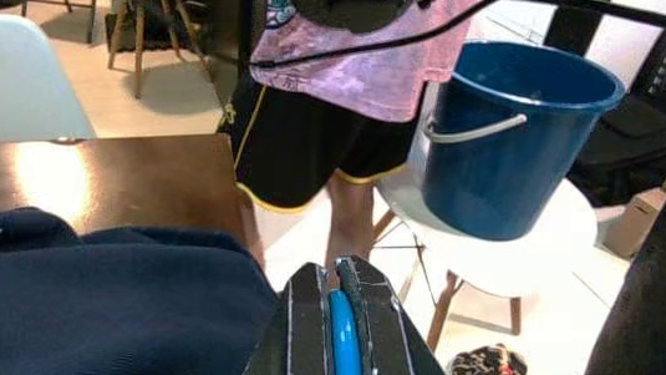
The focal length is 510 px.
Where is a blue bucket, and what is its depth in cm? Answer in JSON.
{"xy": [519, 109], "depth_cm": 75.3}
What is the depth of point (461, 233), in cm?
91.7
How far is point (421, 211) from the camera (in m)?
0.94
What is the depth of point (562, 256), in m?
0.92
